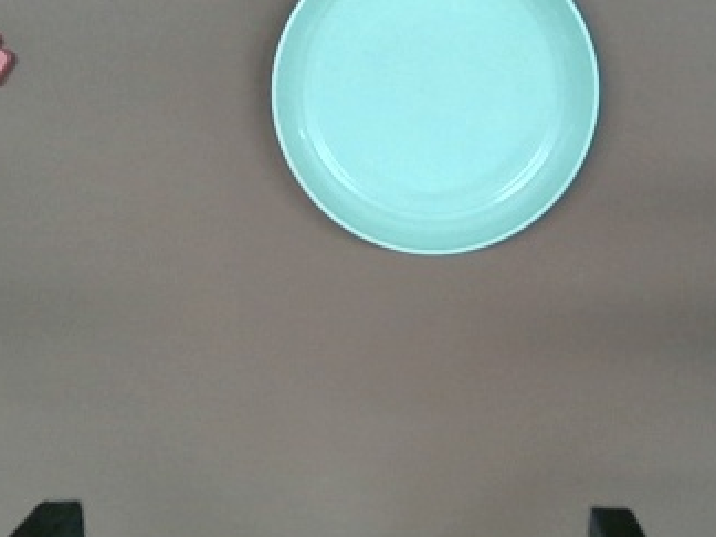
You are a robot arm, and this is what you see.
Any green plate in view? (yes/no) Yes.
